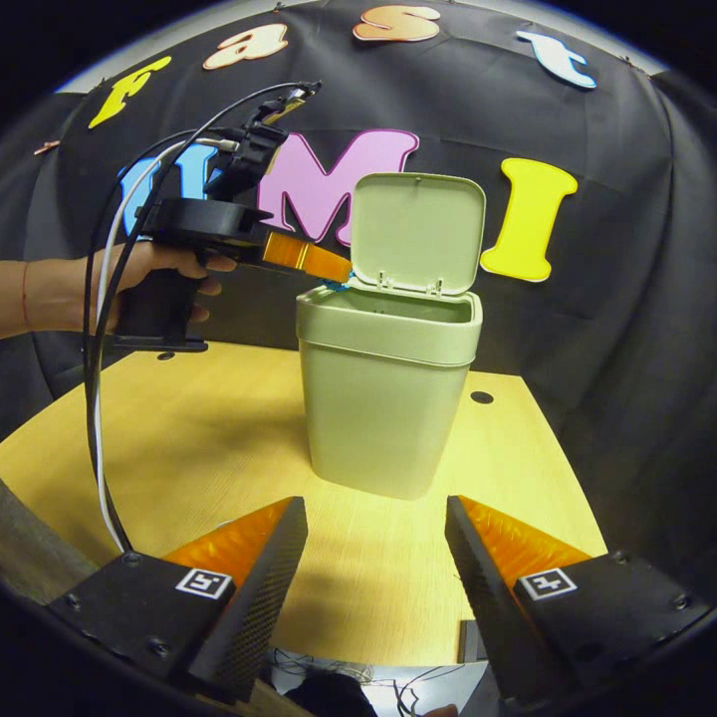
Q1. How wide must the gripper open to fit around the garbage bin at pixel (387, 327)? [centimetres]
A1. Around 18 cm

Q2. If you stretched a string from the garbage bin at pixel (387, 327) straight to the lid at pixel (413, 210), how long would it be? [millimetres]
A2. Around 246 mm

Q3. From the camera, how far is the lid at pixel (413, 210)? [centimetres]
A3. Around 40 cm

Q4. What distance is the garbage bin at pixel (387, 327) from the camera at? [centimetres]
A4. Around 29 cm

